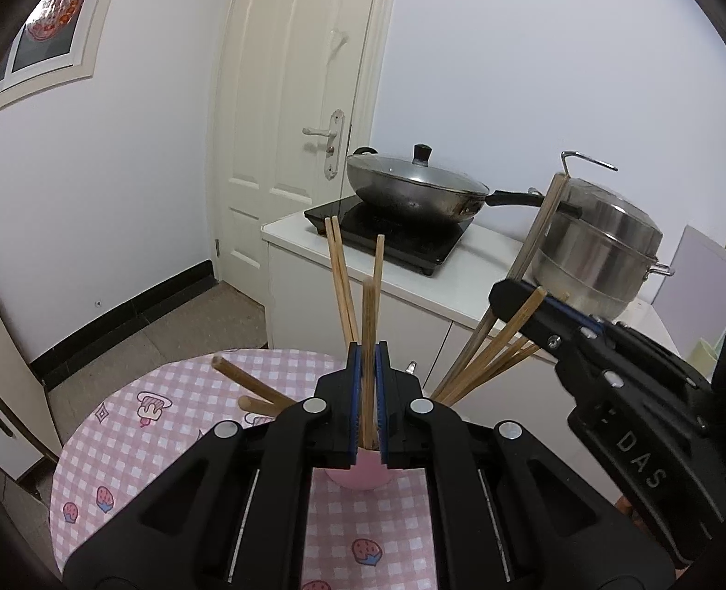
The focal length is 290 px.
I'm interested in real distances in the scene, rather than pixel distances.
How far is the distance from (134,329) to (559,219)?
1.756 metres

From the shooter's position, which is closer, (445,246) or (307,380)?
(307,380)

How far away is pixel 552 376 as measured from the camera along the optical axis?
0.361 metres

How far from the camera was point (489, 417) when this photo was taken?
17.71 inches

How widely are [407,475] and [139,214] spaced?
1511 millimetres

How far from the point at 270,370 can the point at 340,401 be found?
292 millimetres

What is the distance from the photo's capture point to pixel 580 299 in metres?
0.416

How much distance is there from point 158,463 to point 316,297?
0.390m

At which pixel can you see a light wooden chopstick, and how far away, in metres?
(368, 345), 0.126 metres

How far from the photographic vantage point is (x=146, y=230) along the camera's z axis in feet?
3.690

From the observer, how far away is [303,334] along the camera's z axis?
597 millimetres

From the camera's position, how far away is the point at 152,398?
0.265 meters

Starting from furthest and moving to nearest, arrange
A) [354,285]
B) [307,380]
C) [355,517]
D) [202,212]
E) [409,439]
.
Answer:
[202,212]
[354,285]
[307,380]
[355,517]
[409,439]

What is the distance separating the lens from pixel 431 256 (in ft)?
1.478

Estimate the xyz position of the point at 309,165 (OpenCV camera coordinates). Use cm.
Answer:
(-20.2, -47.9, 97.6)

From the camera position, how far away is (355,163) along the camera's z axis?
0.527 m

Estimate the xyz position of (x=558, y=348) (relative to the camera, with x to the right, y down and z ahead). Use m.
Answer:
(0.069, 0.020, 0.084)

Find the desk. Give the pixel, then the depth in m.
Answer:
(181,438), 0.238 m

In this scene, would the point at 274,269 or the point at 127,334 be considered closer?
the point at 274,269
